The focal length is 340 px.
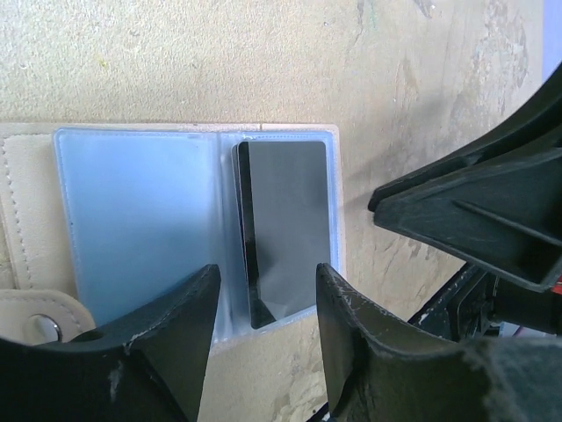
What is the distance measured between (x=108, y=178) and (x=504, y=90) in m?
0.44

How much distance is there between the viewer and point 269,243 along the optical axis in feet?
0.53

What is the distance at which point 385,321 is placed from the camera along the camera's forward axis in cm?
8.4

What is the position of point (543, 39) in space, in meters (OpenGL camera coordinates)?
(0.363, 0.246, -0.476)

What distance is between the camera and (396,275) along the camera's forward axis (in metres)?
0.27

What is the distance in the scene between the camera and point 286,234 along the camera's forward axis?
0.17 m

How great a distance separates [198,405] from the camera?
110mm

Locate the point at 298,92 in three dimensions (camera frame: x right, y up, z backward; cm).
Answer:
(0.7, 6.4, -18.0)

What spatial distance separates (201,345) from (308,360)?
11.0 cm

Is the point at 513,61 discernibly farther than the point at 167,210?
Yes

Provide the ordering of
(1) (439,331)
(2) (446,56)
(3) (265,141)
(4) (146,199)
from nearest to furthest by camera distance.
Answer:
(4) (146,199), (3) (265,141), (2) (446,56), (1) (439,331)

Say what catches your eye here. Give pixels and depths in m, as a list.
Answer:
- dark grey credit card [285,220]: 0.169 m
- card holder [132,220]: 0.123 m

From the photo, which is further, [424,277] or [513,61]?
[513,61]

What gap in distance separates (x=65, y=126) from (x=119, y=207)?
3.1 cm

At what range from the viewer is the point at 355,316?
88mm

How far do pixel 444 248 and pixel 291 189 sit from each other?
0.08 metres

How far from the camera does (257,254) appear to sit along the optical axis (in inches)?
6.26

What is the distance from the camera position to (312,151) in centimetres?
17.9
